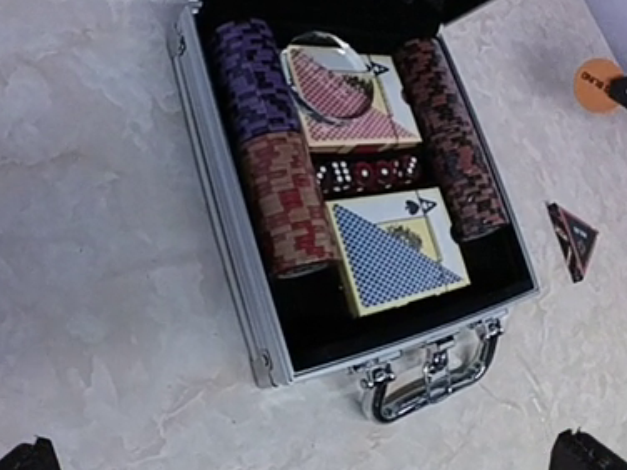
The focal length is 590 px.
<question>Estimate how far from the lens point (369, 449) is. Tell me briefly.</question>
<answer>The camera sees point (369, 449) at a depth of 308 millimeters.</answer>
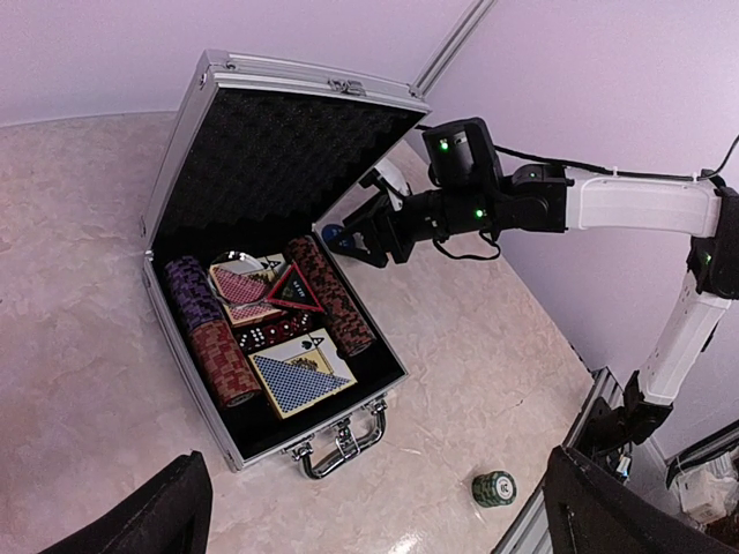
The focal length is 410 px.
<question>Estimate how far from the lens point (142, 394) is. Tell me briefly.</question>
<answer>The camera sees point (142, 394) at a depth of 293 millimeters.</answer>
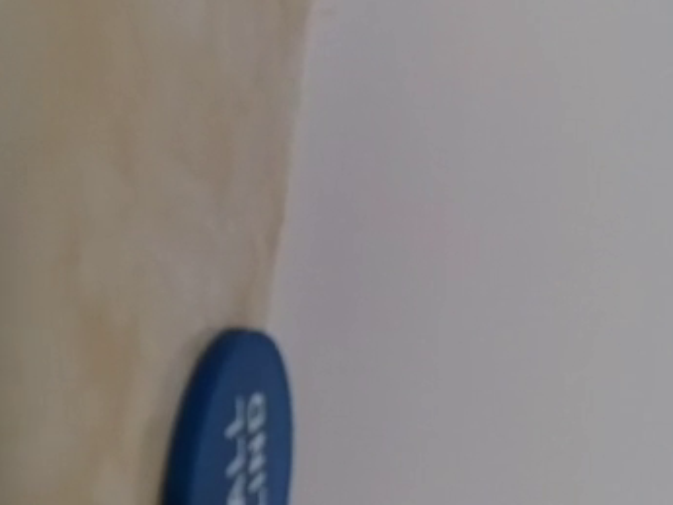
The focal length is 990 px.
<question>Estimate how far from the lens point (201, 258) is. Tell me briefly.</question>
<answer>The camera sees point (201, 258) at a depth of 135 millimeters.</answer>
